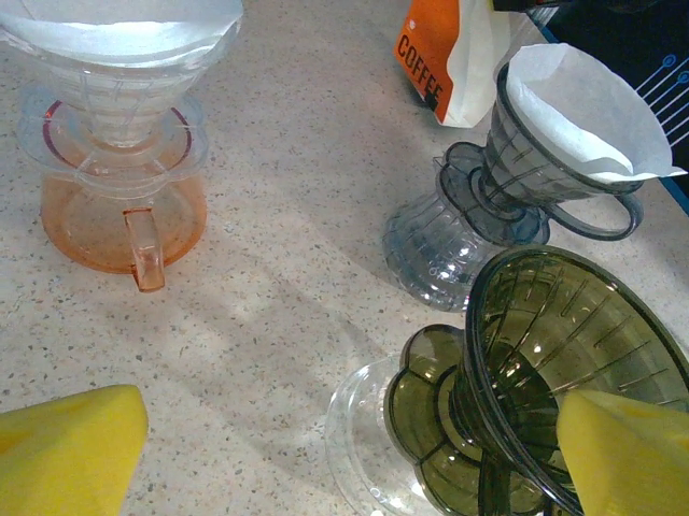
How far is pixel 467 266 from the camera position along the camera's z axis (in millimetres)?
309

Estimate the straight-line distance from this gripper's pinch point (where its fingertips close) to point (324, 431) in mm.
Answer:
200

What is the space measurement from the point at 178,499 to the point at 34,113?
0.22m

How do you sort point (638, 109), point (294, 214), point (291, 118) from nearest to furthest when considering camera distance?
point (638, 109) → point (294, 214) → point (291, 118)

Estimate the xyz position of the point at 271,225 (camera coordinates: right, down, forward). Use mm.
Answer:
(-60, -26, 345)

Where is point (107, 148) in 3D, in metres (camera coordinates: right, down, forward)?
(-0.126, -0.058, 0.221)

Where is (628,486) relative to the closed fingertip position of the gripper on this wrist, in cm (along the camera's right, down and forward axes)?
(4.8, 0.5, -2.2)

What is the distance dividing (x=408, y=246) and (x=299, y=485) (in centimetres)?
18.4

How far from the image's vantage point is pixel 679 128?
25.33 inches

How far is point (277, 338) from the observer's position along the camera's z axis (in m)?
0.30

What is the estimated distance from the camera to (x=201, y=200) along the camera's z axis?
0.32m

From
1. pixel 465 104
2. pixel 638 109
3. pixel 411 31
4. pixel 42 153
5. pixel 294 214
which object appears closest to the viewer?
pixel 42 153

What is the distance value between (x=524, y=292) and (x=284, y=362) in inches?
6.72

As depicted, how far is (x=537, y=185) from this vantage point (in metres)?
0.24

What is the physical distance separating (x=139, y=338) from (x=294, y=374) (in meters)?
0.10

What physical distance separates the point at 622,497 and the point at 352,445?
0.22m

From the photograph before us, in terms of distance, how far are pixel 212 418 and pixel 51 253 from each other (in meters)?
0.15

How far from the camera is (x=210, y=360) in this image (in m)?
0.27

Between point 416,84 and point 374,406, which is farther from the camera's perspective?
point 416,84

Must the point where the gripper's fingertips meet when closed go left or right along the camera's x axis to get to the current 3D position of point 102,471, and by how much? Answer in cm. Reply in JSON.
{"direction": "left", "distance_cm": 4.8}

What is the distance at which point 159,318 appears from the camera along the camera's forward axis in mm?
277

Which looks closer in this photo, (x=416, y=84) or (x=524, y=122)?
(x=524, y=122)

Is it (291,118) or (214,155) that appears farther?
(291,118)

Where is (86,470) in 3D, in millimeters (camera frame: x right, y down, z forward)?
(-47, 38, 75)

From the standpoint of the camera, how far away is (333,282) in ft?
1.11

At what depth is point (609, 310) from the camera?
0.597 feet

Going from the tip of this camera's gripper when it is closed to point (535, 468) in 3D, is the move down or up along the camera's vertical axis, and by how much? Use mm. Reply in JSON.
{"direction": "down", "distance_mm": 27}
